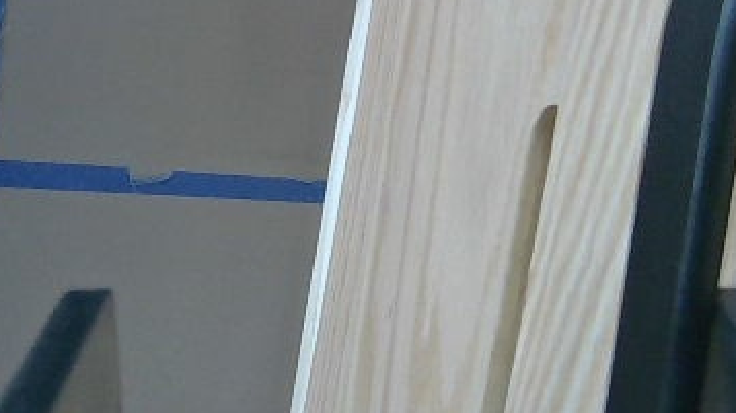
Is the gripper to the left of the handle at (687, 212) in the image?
Yes.
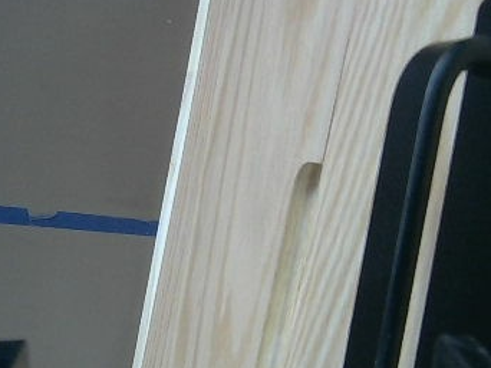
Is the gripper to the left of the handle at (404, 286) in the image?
Yes.
